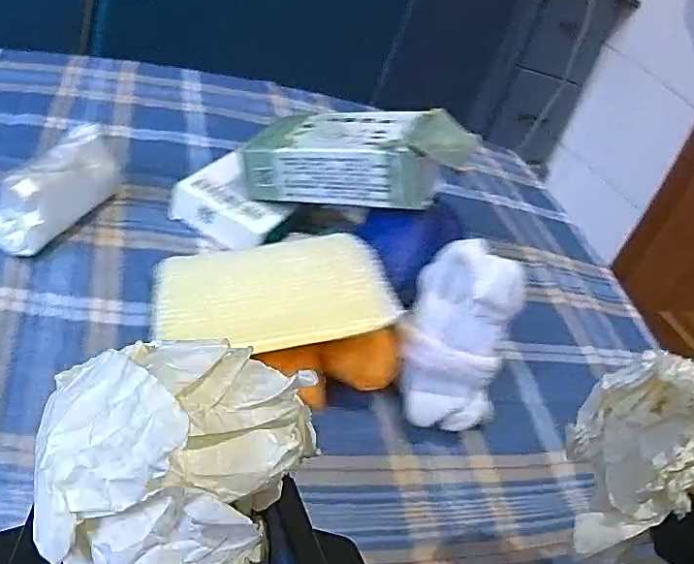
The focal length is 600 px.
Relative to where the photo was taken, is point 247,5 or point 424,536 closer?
point 424,536

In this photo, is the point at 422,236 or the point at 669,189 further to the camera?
the point at 669,189

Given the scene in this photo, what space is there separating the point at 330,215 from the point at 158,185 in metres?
0.090

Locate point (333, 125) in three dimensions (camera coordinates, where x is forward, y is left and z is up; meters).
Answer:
(0.283, 0.004, 0.075)

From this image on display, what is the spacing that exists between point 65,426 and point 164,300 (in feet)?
0.413

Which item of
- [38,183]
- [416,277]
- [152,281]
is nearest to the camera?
[38,183]

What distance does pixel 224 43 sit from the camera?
2.187 ft

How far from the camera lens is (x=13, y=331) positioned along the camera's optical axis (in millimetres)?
194

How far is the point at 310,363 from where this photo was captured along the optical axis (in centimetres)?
21.4

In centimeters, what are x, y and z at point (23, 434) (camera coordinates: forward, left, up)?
(16.6, 10.1, -4.9)

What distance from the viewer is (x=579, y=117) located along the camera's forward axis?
1.436 m

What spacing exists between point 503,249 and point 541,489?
18.1 centimetres

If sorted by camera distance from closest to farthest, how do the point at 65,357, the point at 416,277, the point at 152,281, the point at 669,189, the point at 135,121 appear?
the point at 65,357 < the point at 152,281 < the point at 416,277 < the point at 135,121 < the point at 669,189

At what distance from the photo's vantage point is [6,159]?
26.9 centimetres

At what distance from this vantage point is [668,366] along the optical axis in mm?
140

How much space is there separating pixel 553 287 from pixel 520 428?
0.462ft

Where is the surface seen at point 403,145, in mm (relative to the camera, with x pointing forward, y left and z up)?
(245, -25, 56)

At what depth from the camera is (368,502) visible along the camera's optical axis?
200mm

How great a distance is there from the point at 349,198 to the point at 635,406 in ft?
0.516

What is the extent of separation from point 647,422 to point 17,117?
0.342 metres

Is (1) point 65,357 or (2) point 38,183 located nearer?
(1) point 65,357

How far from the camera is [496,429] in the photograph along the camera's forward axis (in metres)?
0.254

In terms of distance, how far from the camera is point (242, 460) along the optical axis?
0.308 feet
